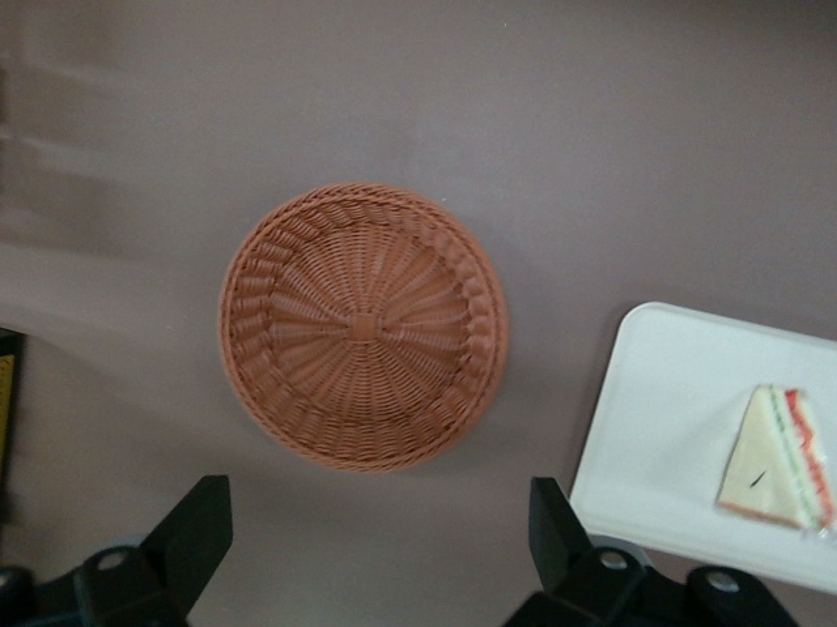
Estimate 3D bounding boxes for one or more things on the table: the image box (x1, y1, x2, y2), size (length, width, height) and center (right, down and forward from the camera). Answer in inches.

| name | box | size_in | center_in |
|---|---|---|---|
| brown wicker basket | [220, 183, 507, 472] | [11.1, 11.1, 2.4] | [-2.2, 0.6, 21.0] |

